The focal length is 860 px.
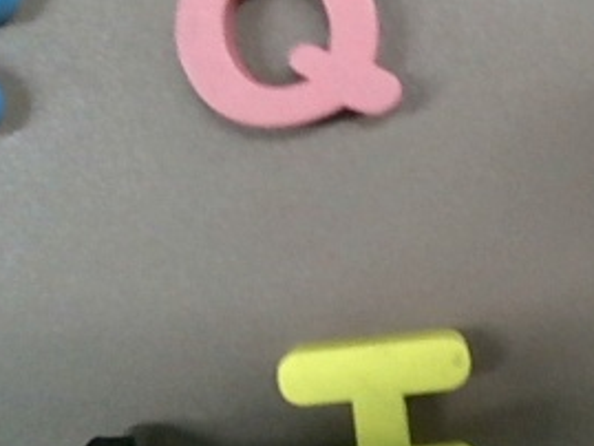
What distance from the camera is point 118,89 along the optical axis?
15.1cm

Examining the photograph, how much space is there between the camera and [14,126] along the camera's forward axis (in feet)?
0.51

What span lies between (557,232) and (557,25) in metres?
0.04

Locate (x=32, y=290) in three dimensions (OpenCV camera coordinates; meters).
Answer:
(-0.044, 0.011, 0.157)

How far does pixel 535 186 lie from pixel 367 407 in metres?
0.05

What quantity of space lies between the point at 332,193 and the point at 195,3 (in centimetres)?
3.8

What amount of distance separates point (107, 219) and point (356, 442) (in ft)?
0.19

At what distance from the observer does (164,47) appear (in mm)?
149

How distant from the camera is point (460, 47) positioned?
141 millimetres

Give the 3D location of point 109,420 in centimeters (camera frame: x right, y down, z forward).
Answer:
(-3.1, 3.4, 15.7)

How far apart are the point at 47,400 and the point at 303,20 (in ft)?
0.26

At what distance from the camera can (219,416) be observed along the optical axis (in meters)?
0.15

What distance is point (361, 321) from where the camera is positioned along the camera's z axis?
0.488ft

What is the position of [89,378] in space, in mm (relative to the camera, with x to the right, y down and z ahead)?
(-35, 26, 157)

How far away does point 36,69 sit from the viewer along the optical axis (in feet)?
0.50

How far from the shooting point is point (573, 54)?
0.14m

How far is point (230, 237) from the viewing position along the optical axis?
0.15 meters

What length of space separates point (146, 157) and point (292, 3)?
0.04 m
